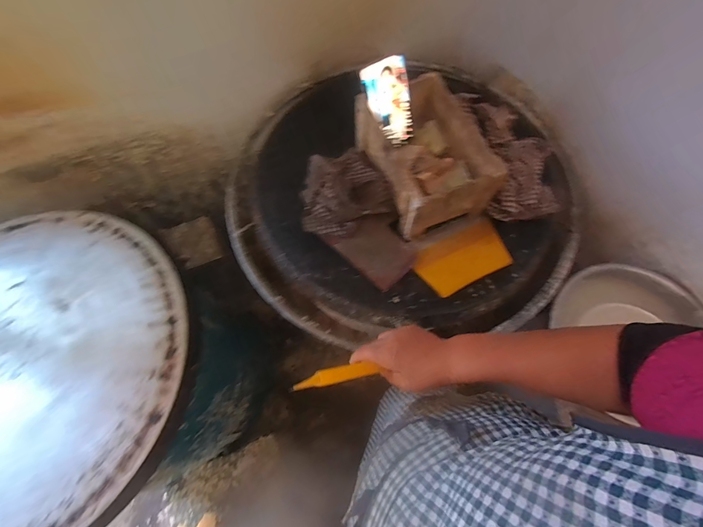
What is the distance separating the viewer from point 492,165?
0.52 meters

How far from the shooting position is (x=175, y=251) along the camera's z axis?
41.88 inches

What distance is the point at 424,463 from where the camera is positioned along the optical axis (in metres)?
0.30

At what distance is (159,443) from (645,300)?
94.1 cm

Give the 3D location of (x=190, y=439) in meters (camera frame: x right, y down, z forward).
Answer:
(-0.356, 0.389, 0.687)

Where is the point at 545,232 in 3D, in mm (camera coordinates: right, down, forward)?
(387, -62, 620)

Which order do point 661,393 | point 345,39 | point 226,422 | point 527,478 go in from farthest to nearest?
point 345,39, point 226,422, point 661,393, point 527,478

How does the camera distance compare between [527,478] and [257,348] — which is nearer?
[527,478]

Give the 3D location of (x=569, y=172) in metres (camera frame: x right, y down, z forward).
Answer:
(0.532, -0.222, 0.761)

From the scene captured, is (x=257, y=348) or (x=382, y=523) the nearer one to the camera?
(x=382, y=523)

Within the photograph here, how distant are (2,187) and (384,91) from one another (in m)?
0.94

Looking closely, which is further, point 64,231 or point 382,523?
point 64,231

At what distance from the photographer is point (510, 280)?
0.59 metres

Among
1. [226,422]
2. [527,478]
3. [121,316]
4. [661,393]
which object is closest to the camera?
[527,478]

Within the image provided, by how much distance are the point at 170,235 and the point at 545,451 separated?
1.15m

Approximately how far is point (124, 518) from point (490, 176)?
1551 millimetres

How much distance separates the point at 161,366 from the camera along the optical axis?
21.75 inches

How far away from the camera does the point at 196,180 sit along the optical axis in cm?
102.9

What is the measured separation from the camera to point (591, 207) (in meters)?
0.75

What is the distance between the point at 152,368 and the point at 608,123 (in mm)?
961

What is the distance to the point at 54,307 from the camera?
23.17 inches

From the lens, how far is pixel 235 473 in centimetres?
98.5

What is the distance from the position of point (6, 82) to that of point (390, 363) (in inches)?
37.10
